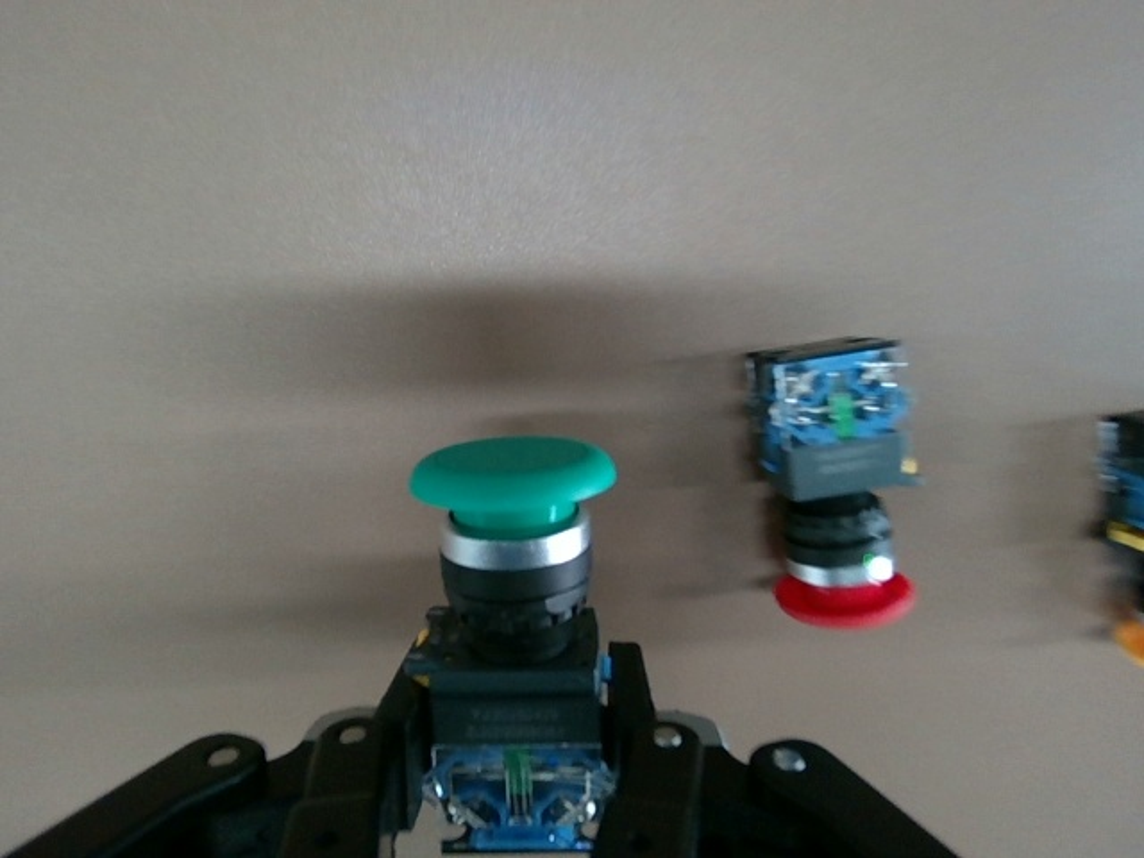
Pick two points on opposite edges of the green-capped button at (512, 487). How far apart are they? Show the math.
Actual size ~ 3.8 cm
Endpoints: (410, 487), (610, 487)
Apparent size = 610 - 410 = 200 px
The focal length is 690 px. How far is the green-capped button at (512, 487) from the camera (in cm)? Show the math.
Distance = focal length * actual size / apparent size = 690 * 3.8 / 200 = 13.1 cm
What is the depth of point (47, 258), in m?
0.19
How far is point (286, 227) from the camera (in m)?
0.19
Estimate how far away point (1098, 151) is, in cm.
19.6
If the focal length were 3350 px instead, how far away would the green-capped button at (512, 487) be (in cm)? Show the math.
Distance = focal length * actual size / apparent size = 3350 * 3.8 / 200 = 63.6 cm
